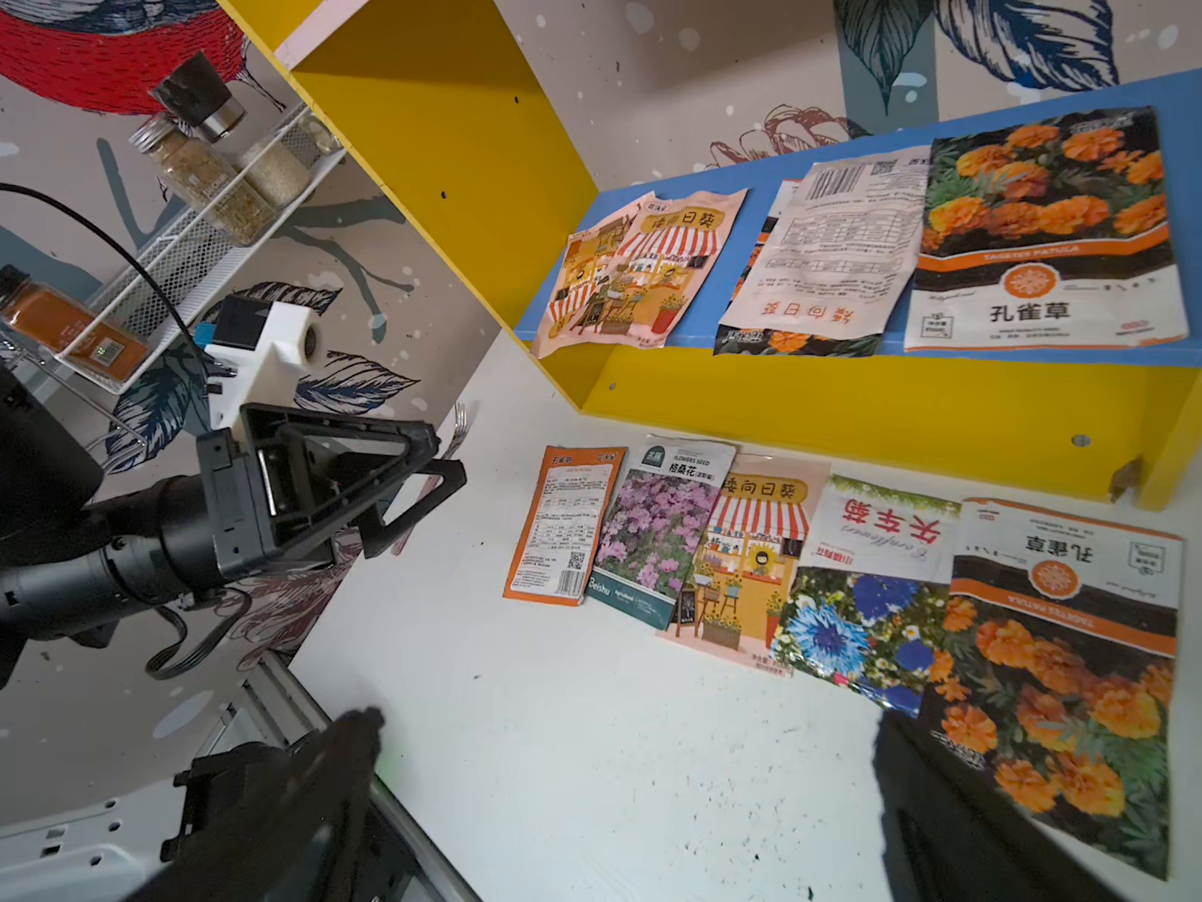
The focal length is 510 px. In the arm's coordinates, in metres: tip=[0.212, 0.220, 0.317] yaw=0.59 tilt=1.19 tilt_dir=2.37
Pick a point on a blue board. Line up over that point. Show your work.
Blue board: pixel (1184, 95)
Going straight down, the gripper lands at: (850, 842)
Error right in the picture ≈ 0.283 m
Error up in the picture ≈ 0.309 m
Picture right, in the arm's axes = (cos(yaw), sin(yaw)) = (cos(0.59), sin(0.59)) = (0.831, 0.556)
Picture up, in the arm's axes = (-sin(yaw), cos(yaw)) = (-0.556, 0.831)
Move = error right * picture right + error up * picture up = 0.283 * (0.831, 0.556) + 0.309 * (-0.556, 0.831) = (0.063, 0.414) m
New position = tip + move = (0.212, 0.220) + (0.063, 0.414) = (0.275, 0.634) m
Length of the move = sqrt(0.063^2 + 0.414^2) = 0.419 m
Lined up before the move (within 0.02 m)? 0.419 >= 0.02, so no
